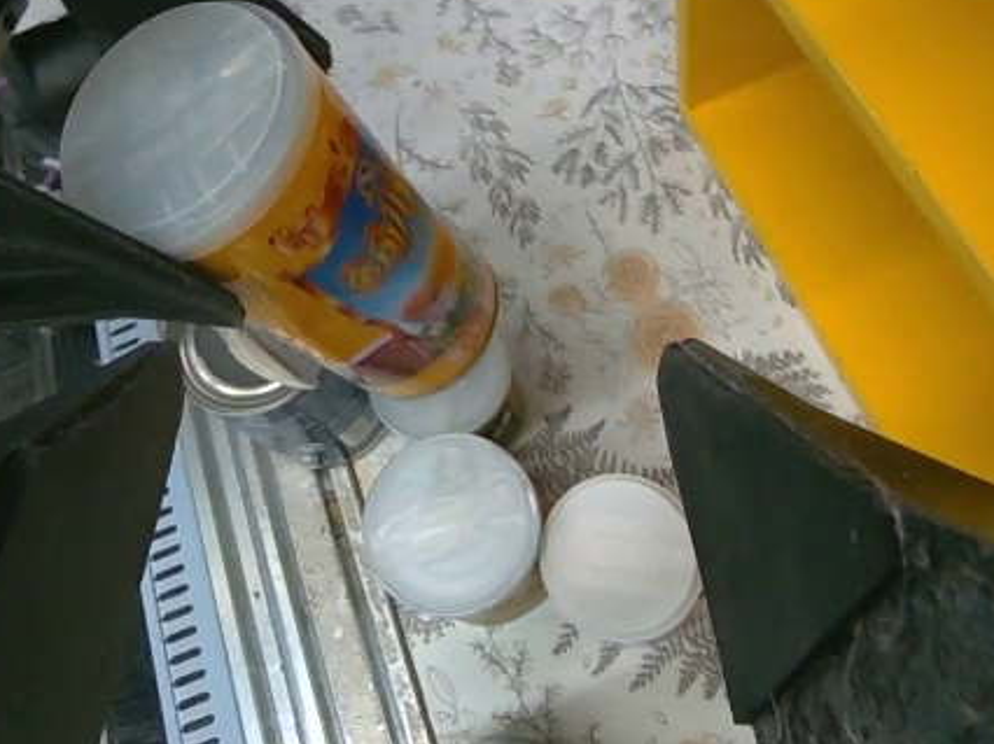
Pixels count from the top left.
What's the range from the camera to the tin seen at (316, 418)?
(A) 88.5 centimetres (B) 183.4 centimetres (C) 42.7 centimetres (D) 20.6 centimetres
(C) 42.7 centimetres
Under 4 centimetres from my fingertips to the plastic lid seen at (192, 120)?
(A) Yes (B) No
(B) No
If I wanted my jaws lined up with the tin seen at (316, 418), how far would I slide sideways?
(A) 5.1 centimetres to the right (B) 5.1 centimetres to the left
(B) 5.1 centimetres to the left
